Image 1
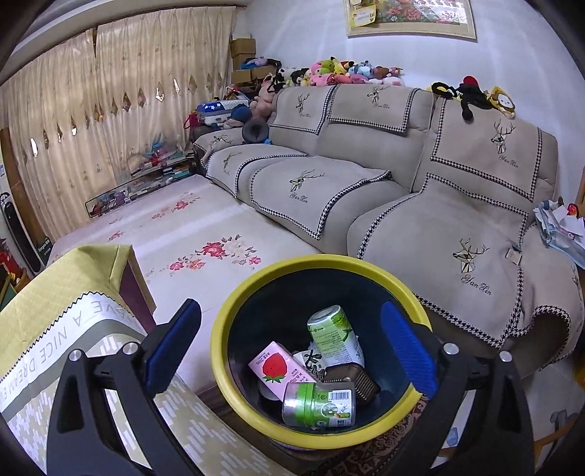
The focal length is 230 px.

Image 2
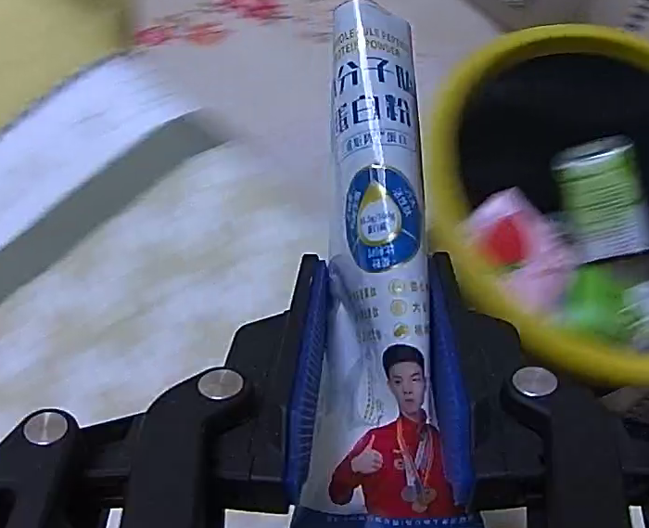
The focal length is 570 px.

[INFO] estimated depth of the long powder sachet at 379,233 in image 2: 0.113 metres
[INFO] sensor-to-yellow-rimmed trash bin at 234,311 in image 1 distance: 0.237 metres
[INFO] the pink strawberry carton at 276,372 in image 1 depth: 0.236 metres
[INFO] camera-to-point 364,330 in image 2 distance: 0.109 metres
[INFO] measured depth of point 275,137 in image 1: 1.785 metres
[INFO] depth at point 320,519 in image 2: 0.093 metres
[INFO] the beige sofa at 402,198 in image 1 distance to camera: 0.888 metres
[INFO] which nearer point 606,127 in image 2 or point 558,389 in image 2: point 558,389 in image 2
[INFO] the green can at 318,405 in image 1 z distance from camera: 0.167 metres
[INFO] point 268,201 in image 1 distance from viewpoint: 1.144 metres
